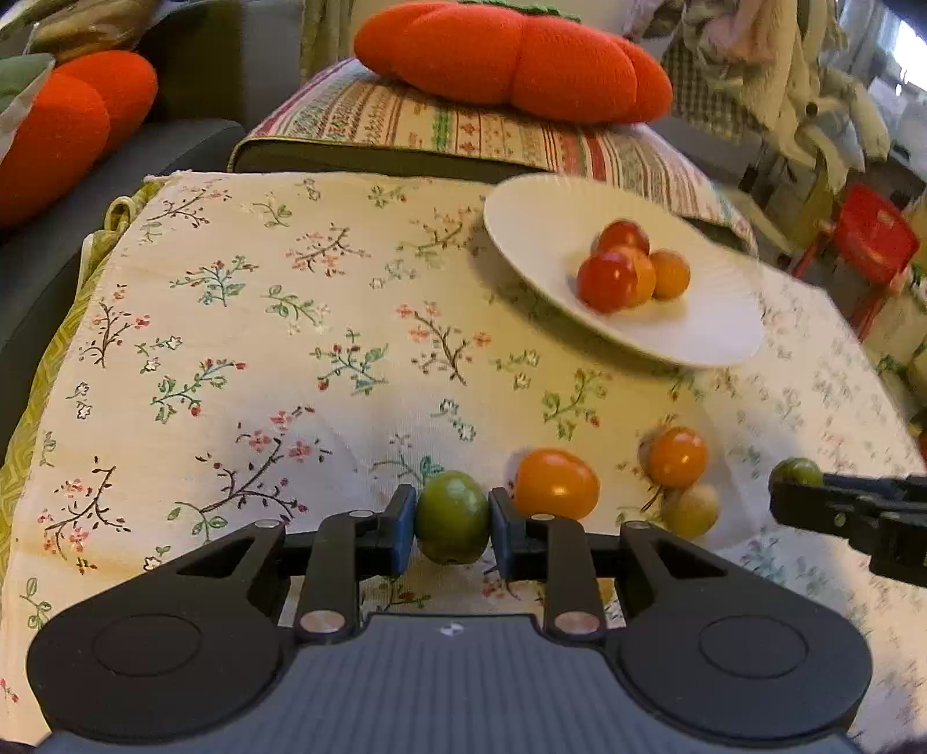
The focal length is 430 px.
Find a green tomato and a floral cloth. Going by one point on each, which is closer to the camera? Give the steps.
Green tomato: pixel (453, 515), depth ≈ 13.5 cm
Floral cloth: pixel (261, 348), depth ≈ 21.3 cm
Depths: 13.5 < 21.3
Closer to the camera: green tomato
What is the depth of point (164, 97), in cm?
34.9
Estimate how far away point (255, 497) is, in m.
0.166
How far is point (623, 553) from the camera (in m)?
0.090
